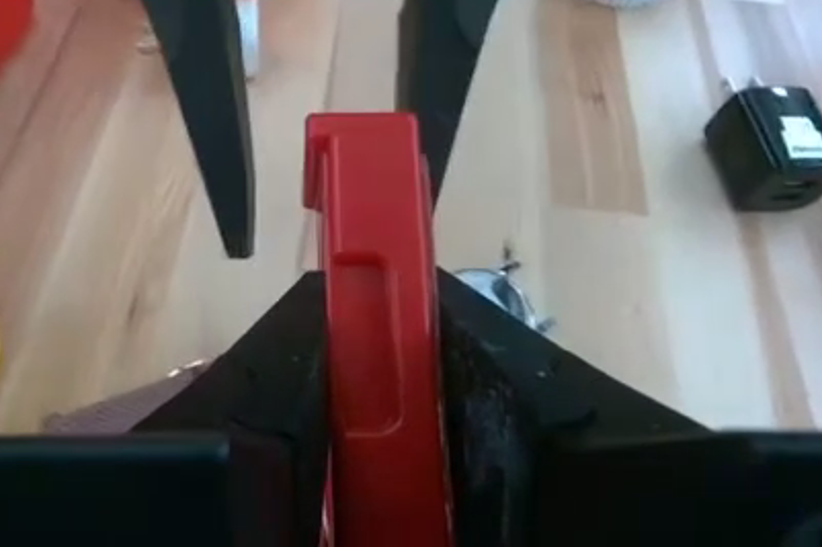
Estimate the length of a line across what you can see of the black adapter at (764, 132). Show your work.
Physical size ≈ 4.9 cm
Edges: (743, 90), (801, 206)
Size in the image = √((801 − 743)² + (206 − 90)²) = 130 px
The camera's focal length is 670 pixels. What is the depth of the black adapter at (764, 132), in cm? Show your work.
Distance = focal length × physical size / size in the image = 670 × 4.9 / 130 = 25.3 cm
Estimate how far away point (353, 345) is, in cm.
8.2
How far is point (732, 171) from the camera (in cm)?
25.9
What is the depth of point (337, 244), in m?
0.086
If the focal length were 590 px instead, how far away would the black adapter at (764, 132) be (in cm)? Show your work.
Distance = focal length × physical size / size in the image = 590 × 4.9 / 130 = 22.2 cm
